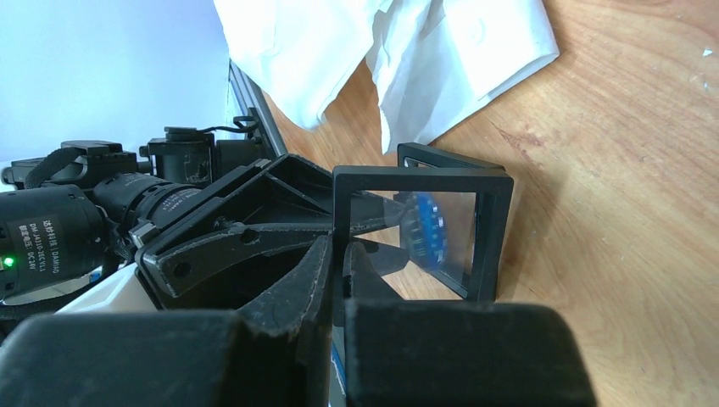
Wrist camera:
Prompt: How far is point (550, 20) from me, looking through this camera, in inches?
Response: 5.5 in, roughly.

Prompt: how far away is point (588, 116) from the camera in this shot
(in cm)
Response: 13.2 cm, roughly.

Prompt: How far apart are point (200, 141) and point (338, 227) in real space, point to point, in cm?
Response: About 37.8 cm, straight-line.

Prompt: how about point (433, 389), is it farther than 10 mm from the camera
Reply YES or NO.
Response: YES

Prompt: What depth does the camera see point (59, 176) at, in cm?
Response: Approximately 25.7 cm.

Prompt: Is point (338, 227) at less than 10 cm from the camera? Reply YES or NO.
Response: NO

